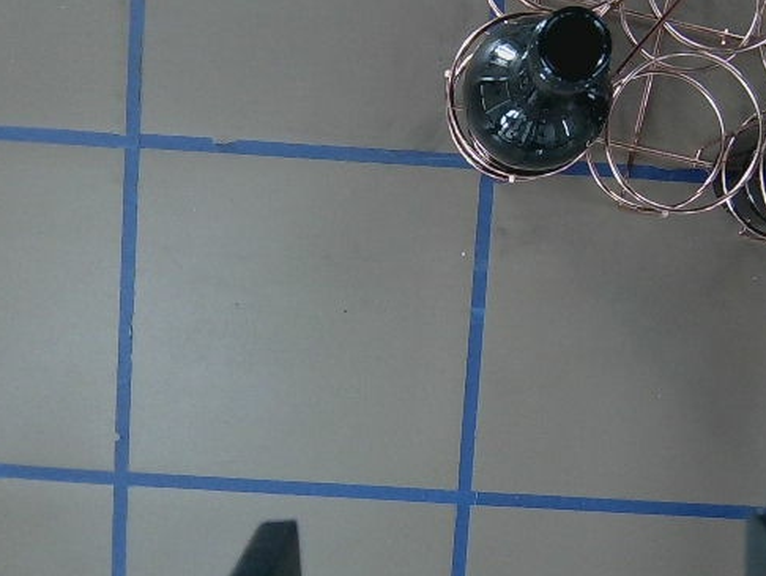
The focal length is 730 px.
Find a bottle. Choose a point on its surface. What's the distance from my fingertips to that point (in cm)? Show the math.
Where the fingertips would meet: pixel (518, 531), depth ~ 16.0 cm
Bottle: pixel (539, 71), depth ~ 25.7 cm
Ahead = object depth - fingertip depth = 25.7 - 16.0 = 9.7 cm
Right of the fingertips ~ 1.4 cm
Down from the fingertips ~ -12.5 cm
Total distance = sqrt(ahead**2 + right**2 + down**2) = sqrt(9.7**2 + 1.4**2 + (-12.5)**2) = 15.9 cm
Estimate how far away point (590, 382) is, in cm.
51.9
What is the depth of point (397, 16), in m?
0.496
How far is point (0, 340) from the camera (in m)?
0.510
